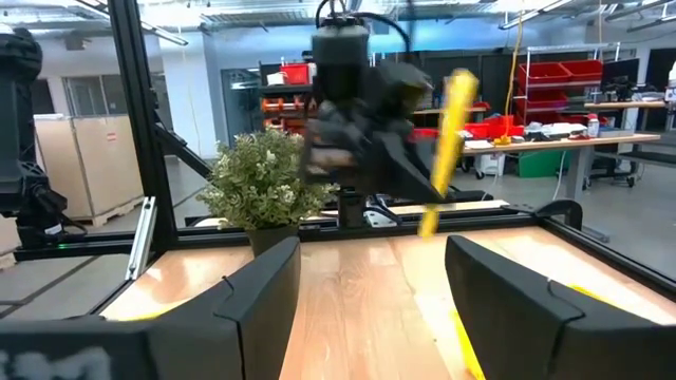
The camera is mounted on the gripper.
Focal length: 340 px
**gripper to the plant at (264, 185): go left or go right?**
left

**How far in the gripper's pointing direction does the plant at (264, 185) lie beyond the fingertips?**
35.5 centimetres

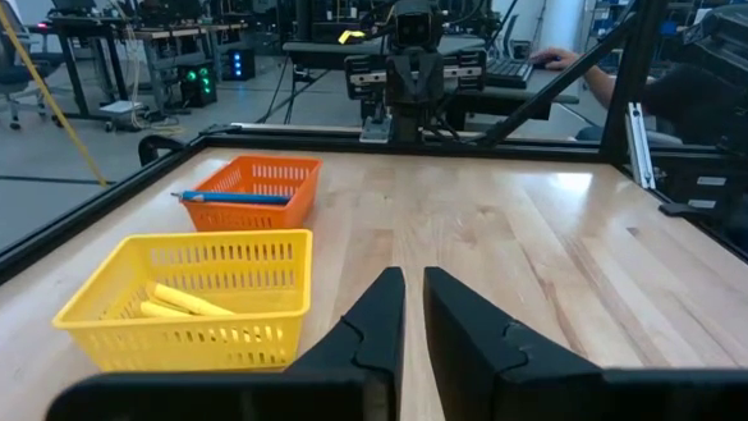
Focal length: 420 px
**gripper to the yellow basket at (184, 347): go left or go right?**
left

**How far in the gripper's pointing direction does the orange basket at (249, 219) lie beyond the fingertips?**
28.5 centimetres

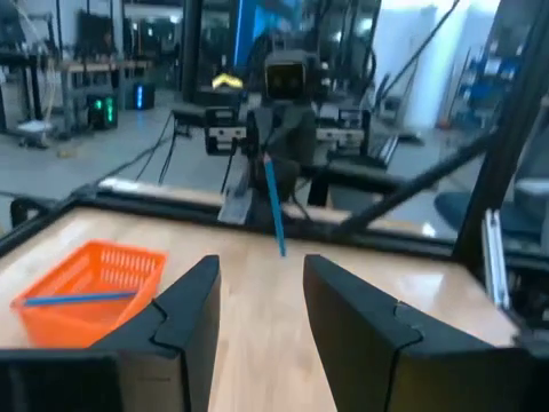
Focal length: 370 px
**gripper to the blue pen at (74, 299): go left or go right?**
left

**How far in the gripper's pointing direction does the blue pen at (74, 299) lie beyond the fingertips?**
25.6 centimetres

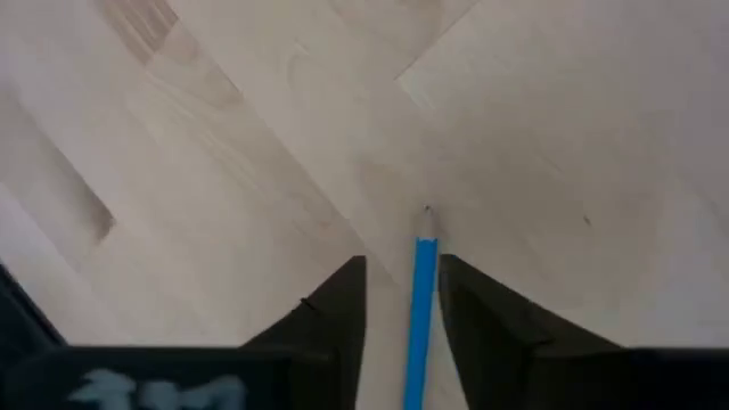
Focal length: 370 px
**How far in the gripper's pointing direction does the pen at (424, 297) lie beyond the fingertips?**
1.5 centimetres

